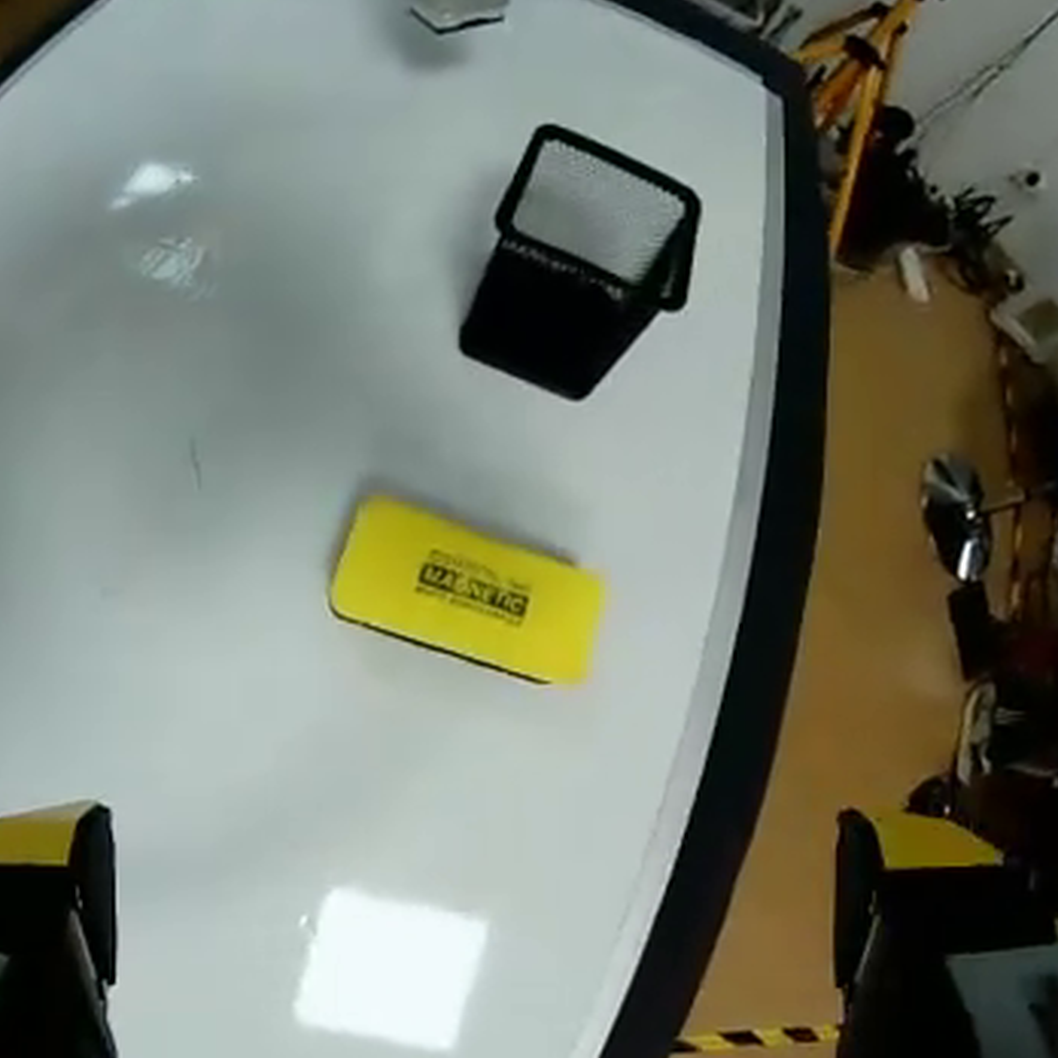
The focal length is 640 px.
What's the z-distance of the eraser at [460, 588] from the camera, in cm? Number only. 25.6
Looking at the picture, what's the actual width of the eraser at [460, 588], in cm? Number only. 4.9
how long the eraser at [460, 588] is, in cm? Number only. 11.1
